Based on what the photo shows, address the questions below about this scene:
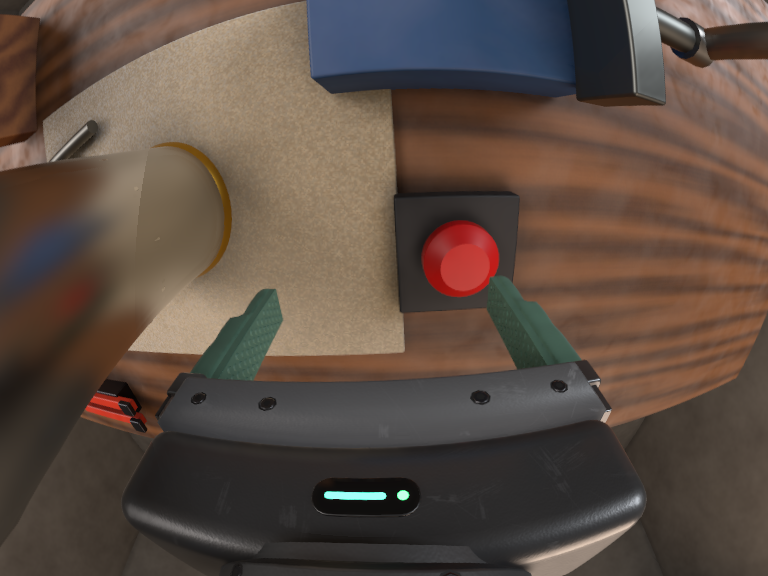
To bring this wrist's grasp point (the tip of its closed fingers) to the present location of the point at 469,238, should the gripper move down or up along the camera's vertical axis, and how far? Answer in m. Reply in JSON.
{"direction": "up", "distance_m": 0.036}

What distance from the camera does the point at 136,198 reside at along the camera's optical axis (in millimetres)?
118

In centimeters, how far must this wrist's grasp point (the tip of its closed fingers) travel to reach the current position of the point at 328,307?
9.5

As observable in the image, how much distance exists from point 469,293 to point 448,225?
0.048m

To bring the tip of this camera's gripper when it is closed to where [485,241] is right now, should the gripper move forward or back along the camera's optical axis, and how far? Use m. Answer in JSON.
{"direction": "forward", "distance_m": 0.029}

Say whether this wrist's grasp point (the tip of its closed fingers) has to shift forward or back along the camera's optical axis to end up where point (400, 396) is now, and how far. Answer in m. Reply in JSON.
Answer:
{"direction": "back", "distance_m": 0.093}

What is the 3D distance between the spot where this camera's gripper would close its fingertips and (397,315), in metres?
0.088

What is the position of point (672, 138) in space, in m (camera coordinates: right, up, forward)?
(0.258, 0.134, 0.177)

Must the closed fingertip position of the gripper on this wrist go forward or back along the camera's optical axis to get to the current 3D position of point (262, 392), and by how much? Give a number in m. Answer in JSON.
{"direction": "back", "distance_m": 0.091}

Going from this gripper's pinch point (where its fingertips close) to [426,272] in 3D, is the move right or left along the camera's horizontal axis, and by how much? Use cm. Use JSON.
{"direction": "right", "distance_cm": 2.9}

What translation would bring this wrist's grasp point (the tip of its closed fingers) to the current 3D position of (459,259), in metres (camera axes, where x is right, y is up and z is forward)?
(0.048, 0.024, 0.030)

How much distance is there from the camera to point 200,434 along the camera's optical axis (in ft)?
0.202

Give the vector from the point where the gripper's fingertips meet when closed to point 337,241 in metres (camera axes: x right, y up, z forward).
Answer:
(-0.032, 0.039, 0.060)

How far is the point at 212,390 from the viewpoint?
0.073 m

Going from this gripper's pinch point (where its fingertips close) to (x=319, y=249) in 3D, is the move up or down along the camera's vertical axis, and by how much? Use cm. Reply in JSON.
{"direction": "up", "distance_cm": 3.4}

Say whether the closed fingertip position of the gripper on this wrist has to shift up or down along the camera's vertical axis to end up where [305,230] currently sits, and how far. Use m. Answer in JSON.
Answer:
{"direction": "up", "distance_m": 0.047}

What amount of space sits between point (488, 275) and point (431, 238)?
0.045 metres

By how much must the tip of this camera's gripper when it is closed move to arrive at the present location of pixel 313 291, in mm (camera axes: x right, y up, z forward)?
(-54, 3, 78)

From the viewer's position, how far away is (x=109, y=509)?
4.073ft

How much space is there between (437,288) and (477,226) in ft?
0.162
